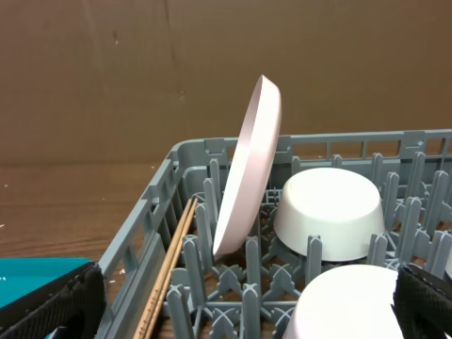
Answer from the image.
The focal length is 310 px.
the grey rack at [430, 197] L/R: Right.
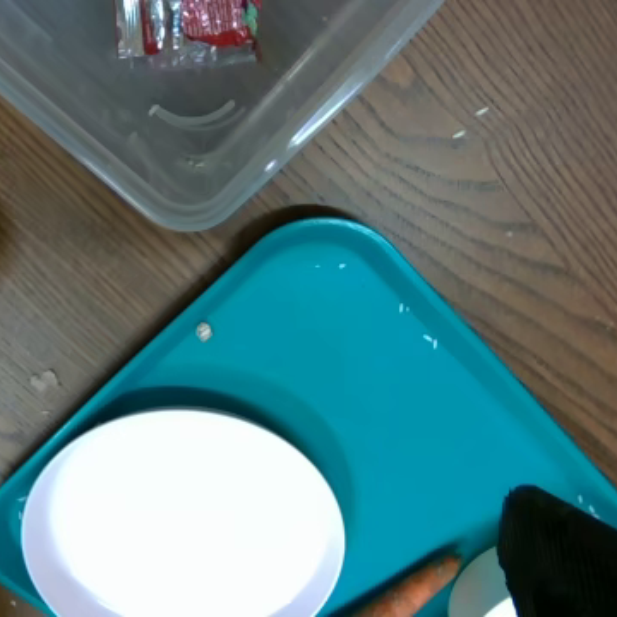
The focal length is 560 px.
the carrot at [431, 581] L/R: Right.
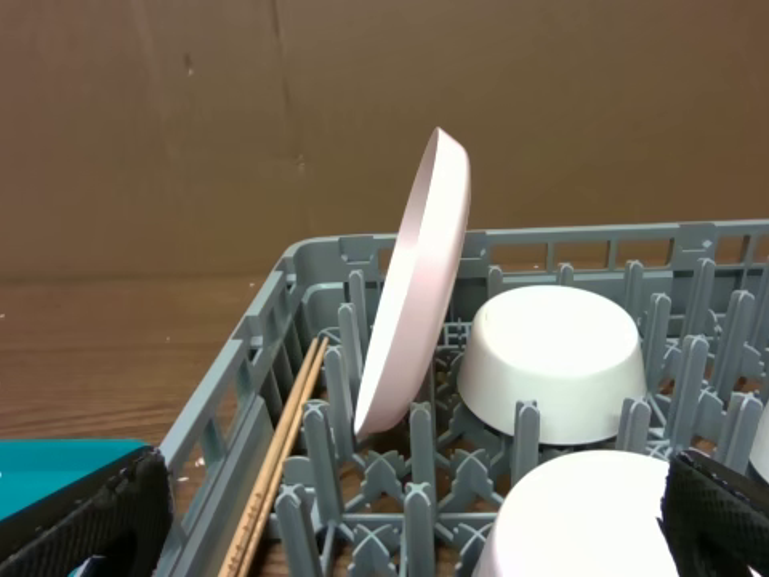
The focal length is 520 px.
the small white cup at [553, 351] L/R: Right.
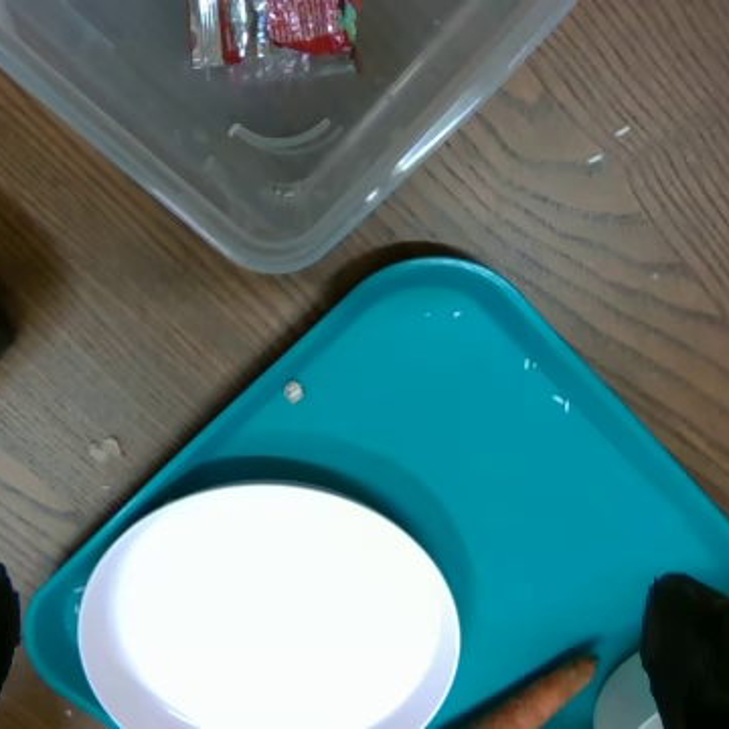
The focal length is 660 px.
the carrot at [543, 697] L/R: Right.
